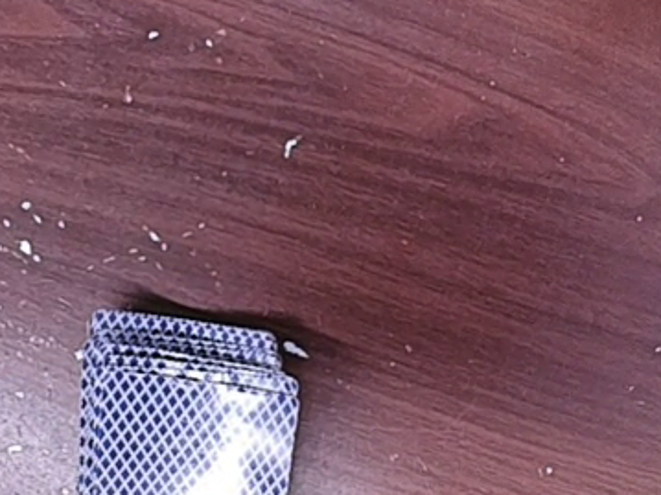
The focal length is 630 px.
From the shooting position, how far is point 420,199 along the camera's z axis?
21.3cm

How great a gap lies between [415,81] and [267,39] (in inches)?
2.13

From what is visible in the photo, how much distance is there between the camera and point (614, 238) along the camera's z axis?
0.213m

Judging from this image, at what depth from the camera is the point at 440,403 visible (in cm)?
20.7

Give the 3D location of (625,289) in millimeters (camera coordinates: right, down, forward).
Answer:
(108, 13, 212)

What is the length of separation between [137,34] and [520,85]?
0.461ft

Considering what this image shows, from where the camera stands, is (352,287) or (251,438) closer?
(251,438)

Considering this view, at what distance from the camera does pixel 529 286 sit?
0.211 meters

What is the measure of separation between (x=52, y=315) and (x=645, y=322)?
0.708 ft

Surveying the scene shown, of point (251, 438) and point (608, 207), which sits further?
point (608, 207)

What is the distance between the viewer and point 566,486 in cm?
20.6

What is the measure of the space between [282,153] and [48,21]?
0.353 feet

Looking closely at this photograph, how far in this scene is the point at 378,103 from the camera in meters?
0.215

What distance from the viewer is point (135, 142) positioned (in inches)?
8.37

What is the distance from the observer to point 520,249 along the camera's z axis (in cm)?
21.2

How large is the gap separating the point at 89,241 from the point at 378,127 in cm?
10.9

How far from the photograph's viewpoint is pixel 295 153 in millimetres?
213

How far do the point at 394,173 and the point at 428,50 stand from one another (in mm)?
48

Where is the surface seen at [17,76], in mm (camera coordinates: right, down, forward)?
(-118, -69, 214)

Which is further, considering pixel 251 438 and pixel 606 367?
pixel 606 367

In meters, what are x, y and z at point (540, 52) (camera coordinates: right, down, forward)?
(0.079, -0.073, 0.218)
